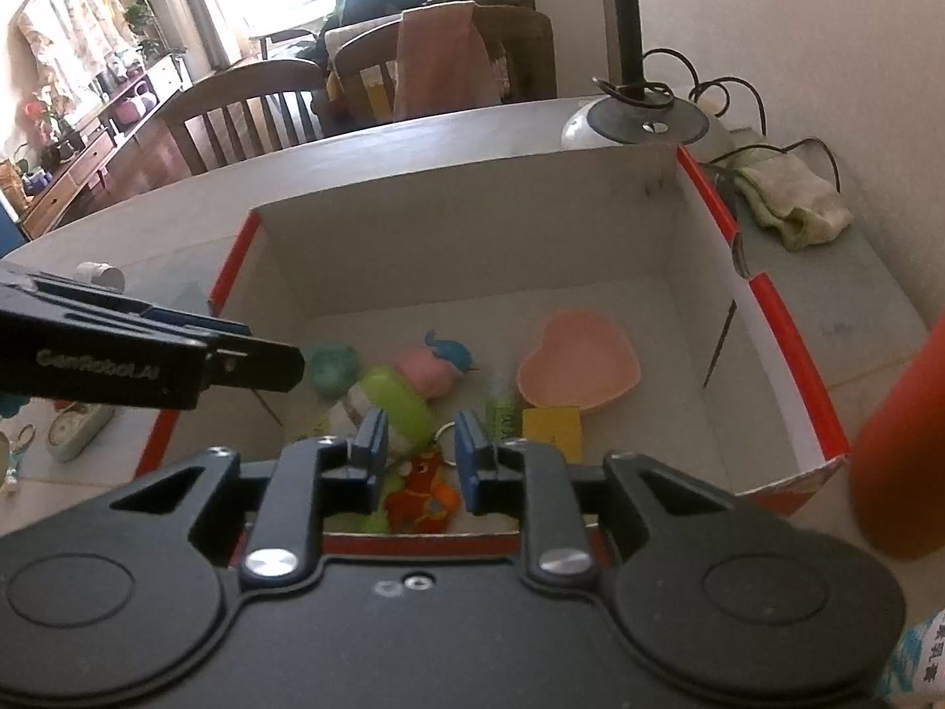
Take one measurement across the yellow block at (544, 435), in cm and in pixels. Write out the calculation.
Actual span: about 3.1 cm
Edges: (521, 435), (583, 435)
Span in the image = 583 - 521 = 62 px
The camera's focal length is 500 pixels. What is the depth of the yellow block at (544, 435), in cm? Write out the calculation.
Depth = focal length * actual span / span in the image = 500 * 3.1 / 62 = 25.0 cm
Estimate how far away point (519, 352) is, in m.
0.312
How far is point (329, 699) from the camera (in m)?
0.035
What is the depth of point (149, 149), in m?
3.279
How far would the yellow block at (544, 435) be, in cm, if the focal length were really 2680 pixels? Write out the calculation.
Depth = focal length * actual span / span in the image = 2680 * 3.1 / 62 = 134.0 cm
